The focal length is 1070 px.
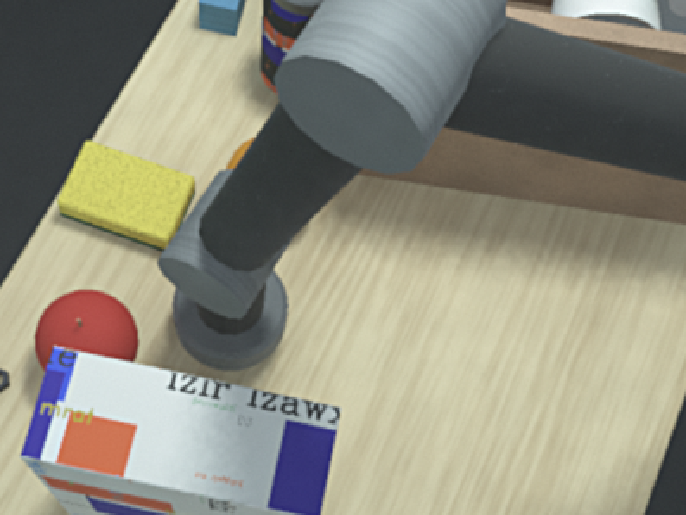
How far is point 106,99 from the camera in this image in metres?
1.67

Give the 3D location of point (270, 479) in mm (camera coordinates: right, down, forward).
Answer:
(-39, 118, 566)

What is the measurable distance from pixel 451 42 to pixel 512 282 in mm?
468

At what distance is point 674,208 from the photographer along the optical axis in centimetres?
85.3

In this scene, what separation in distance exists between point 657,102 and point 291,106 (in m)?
0.17

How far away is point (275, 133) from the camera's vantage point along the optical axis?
1.594 ft

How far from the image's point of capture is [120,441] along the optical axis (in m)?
0.57

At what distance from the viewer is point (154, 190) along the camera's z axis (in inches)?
32.14

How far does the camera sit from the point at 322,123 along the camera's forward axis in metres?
0.42

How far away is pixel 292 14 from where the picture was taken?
0.78m

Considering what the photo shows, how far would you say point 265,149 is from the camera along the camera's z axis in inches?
19.82

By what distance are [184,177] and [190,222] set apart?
17.1 centimetres

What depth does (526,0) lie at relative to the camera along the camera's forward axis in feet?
3.08

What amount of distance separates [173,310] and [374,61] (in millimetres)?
431

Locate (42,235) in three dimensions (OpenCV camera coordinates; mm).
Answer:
(-232, -17, 820)

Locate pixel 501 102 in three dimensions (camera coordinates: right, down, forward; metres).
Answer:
(0.062, -0.061, 0.427)
